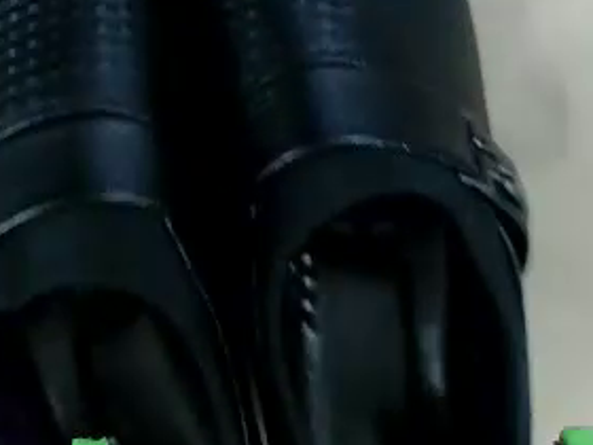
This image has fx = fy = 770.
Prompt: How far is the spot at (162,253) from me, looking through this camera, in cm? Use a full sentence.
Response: The distance from the camera to the spot at (162,253) is 15.6 centimetres.

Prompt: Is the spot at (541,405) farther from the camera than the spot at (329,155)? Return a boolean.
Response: true

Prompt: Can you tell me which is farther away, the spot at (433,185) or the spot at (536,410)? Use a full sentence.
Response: Given the spot at (433,185) and the spot at (536,410), the farther one from the lens is the spot at (536,410).

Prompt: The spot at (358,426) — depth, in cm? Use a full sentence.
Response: The z-distance from the camera to the spot at (358,426) is 16.6 centimetres.

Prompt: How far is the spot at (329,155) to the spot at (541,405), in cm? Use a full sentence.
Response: The direct distance between the spot at (329,155) and the spot at (541,405) works out to 16.5 centimetres.

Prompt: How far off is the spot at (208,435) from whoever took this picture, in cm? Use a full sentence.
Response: In camera coordinates, the spot at (208,435) has a depth of 16.0 centimetres.

